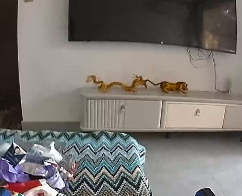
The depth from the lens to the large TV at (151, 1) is 172 centimeters.
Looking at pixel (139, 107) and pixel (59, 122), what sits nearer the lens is pixel (139, 107).
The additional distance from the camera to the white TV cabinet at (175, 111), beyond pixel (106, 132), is 101 centimeters.
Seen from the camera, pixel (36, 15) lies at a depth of 170 centimeters.
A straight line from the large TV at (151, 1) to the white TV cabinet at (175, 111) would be 97 centimeters long.
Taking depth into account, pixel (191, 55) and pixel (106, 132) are 152 centimeters apart.
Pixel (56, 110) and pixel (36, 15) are 90 centimeters apart.
